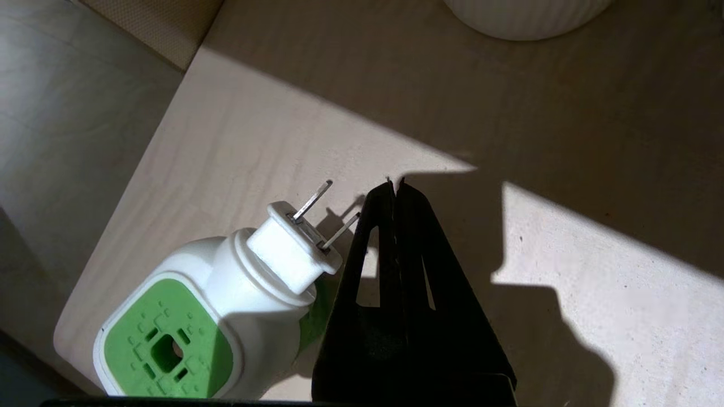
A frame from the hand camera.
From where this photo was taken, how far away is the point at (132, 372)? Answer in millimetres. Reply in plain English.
Along the camera's viewing axis, the point at (132, 372) is 103 millimetres out.
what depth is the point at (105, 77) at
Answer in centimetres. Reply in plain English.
The point at (105, 77) is at a depth of 122.2 centimetres.
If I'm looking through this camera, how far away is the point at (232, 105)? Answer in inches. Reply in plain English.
The distance between the lens and the point at (232, 105) is 8.2 inches.
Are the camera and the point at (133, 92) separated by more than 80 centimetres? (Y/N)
Y
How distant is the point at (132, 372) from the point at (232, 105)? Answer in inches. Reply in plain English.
Between the point at (232, 105) and the point at (132, 372), the distance is 5.9 inches.
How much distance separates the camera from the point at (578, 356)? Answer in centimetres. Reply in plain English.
From the viewpoint of this photo, the point at (578, 356) is 15.7 centimetres away.
